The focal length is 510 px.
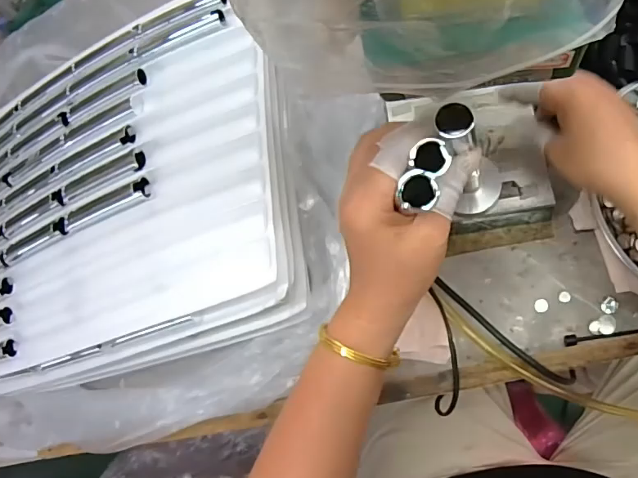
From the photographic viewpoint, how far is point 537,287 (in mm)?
398

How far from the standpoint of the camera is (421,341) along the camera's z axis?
1.351 ft

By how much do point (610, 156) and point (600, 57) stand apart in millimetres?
185

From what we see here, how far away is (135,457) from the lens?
2.497ft

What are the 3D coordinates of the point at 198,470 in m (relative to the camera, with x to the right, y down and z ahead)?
(-0.196, 0.325, 0.684)

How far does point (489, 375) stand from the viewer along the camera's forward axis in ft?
1.23

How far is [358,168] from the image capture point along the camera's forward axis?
30.2 centimetres

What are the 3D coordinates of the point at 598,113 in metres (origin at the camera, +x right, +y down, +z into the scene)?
(0.164, -0.085, 0.271)

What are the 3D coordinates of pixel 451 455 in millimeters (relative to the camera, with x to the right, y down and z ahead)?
(126, 214, 453)

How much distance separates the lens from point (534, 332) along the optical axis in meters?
0.39

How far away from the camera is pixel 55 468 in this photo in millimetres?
1418

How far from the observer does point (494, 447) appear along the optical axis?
457mm

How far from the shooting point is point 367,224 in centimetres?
28.3
